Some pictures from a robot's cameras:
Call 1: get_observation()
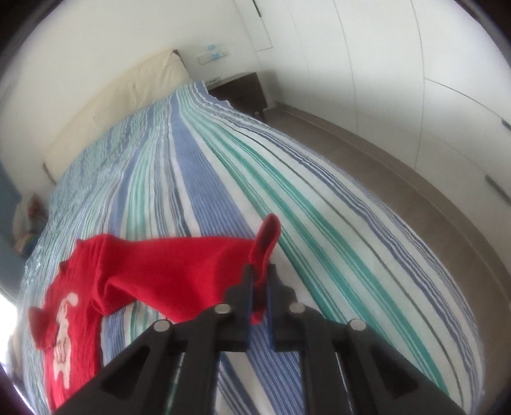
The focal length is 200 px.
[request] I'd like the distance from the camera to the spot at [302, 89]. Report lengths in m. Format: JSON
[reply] {"answer_m": 1.150}
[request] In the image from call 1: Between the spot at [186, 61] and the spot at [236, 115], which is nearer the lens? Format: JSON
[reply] {"answer": "spot at [236, 115]"}
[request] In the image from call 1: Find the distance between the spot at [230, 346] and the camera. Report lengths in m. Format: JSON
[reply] {"answer_m": 0.064}
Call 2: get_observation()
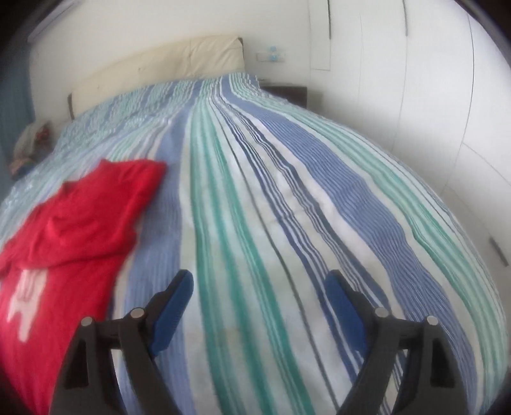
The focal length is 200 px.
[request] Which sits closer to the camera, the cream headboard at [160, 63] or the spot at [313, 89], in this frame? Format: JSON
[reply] {"answer": "cream headboard at [160, 63]"}
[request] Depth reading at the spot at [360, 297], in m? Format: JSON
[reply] {"answer_m": 0.078}
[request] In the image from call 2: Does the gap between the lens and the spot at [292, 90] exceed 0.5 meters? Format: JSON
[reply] {"answer": true}
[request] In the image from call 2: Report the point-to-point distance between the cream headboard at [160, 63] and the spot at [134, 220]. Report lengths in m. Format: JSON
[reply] {"answer_m": 1.584}
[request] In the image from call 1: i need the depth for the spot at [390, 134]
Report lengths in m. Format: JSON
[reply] {"answer_m": 0.692}
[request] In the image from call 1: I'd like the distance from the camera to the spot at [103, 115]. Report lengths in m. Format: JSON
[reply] {"answer_m": 1.039}
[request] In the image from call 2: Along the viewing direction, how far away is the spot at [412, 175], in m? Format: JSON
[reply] {"answer_m": 0.208}
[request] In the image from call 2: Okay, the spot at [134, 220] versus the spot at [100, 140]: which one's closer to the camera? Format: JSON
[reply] {"answer": "spot at [134, 220]"}
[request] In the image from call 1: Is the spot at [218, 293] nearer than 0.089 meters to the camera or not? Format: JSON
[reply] {"answer": false}
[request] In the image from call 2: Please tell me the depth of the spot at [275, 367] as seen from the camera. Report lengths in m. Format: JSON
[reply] {"answer_m": 0.092}
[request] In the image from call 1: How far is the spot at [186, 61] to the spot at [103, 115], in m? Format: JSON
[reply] {"answer_m": 0.828}
